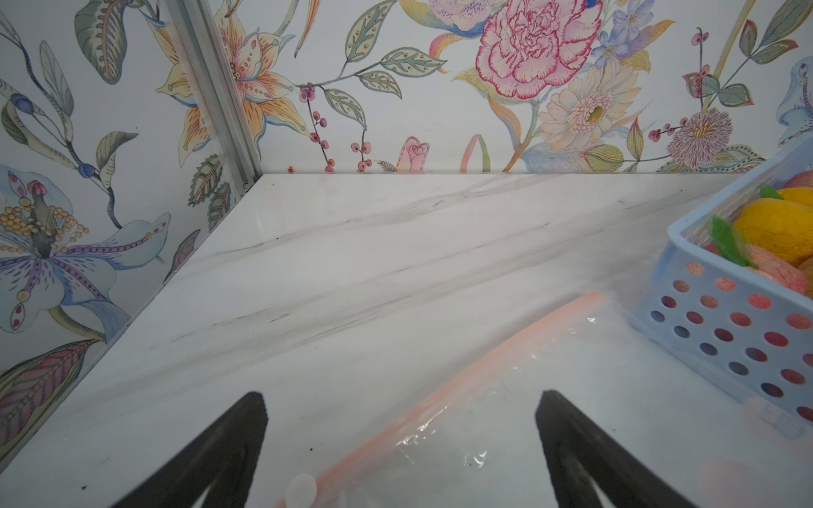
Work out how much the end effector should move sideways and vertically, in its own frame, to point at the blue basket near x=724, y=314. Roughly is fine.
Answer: right: 19 centimeters / down: 2 centimeters
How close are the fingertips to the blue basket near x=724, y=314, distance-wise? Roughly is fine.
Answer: 21 centimeters
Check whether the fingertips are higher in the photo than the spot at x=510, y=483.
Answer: yes
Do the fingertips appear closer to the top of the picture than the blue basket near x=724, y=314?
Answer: no
